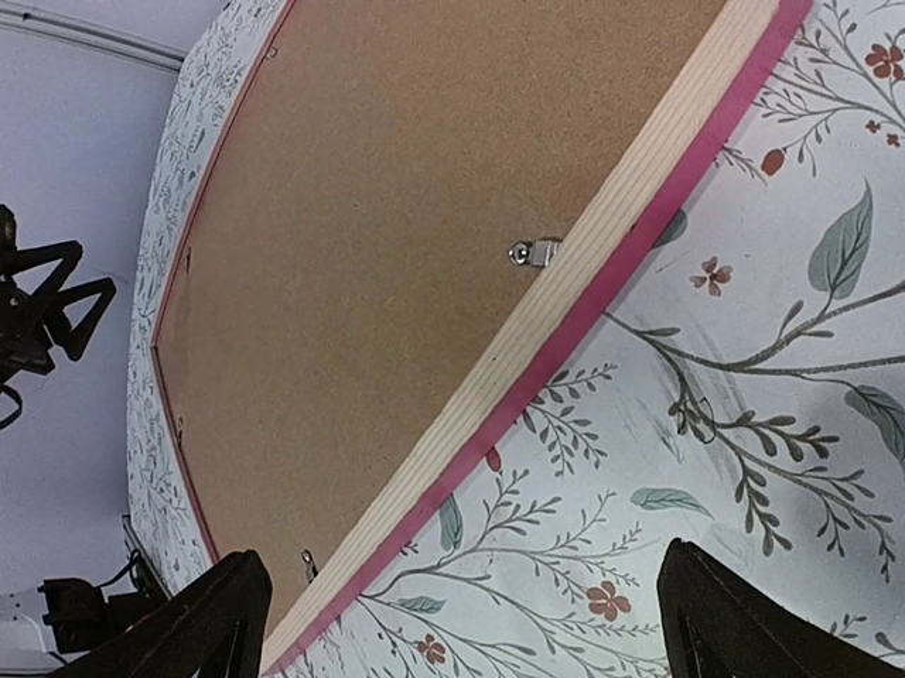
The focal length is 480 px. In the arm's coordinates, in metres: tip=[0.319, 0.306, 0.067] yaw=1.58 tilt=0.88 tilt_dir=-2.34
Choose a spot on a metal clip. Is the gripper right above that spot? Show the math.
Metal clip: at (526, 253)
Spot straight below the gripper: (586, 521)
Gap right in the picture ≈ -0.009 m
Gap up in the picture ≈ 0.082 m
Picture right, in the arm's axes = (cos(yaw), sin(yaw)) = (cos(1.58), sin(1.58)) = (-0.009, 1.000)
Picture up, in the arm's axes = (-sin(yaw), cos(yaw)) = (-1.000, -0.009)
Move = gap right × picture right + gap up × picture up = -0.009 × (-0.009, 1.000) + 0.082 × (-1.000, -0.009) = (-0.082, -0.010) m
Target = tip + move = (0.319, 0.306) + (-0.082, -0.010) = (0.237, 0.296) m
Distance to move = √((-0.082)² + (-0.010)²) = 0.083 m
Lined up (within 0.02 m)? 0.083 ≥ 0.02, so no
